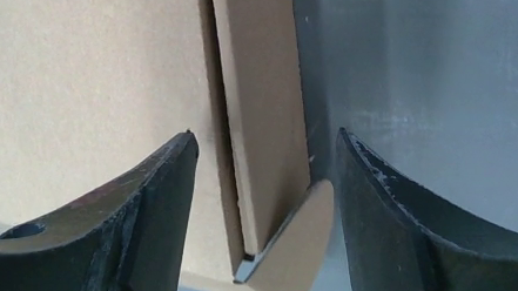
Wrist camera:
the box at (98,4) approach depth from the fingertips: 45 millimetres
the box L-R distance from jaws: 60 millimetres left
